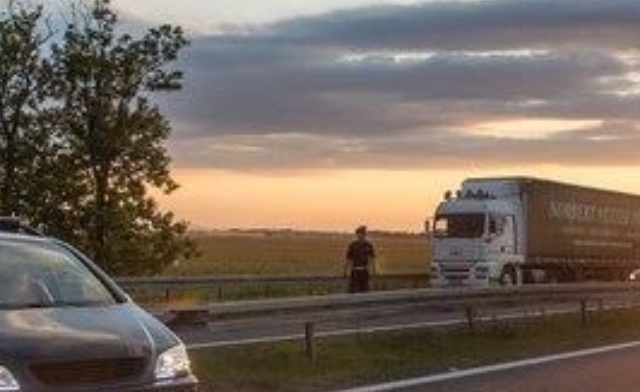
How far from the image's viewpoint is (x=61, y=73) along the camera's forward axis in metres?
40.9

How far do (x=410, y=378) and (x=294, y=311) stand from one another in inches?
74.3

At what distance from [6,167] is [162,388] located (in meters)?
34.2

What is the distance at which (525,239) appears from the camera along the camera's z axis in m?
36.9

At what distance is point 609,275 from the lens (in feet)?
145

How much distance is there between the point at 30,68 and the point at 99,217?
614cm

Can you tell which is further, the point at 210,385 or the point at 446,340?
the point at 446,340

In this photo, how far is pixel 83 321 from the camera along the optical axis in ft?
26.2

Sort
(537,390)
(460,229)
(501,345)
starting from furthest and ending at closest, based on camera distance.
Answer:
(460,229) → (501,345) → (537,390)

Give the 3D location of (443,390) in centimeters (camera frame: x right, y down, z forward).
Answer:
(134, 211, 1247)

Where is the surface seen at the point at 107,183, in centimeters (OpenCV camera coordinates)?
(-704, -40, 4009)

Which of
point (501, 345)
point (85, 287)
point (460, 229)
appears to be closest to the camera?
point (85, 287)

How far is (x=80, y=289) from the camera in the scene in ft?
28.5

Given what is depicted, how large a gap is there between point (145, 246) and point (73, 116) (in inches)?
210

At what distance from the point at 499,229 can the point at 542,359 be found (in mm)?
20613

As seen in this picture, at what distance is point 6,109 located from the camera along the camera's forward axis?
135 ft

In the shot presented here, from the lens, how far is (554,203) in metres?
38.7

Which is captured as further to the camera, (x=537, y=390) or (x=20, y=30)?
(x=20, y=30)

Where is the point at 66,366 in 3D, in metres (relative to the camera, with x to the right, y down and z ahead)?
(-1.54, 1.05, 7.38)

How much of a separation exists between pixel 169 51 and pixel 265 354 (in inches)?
1084

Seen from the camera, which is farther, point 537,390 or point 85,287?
point 537,390

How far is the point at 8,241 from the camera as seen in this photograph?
8.96 metres

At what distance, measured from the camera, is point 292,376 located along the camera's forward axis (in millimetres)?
13396
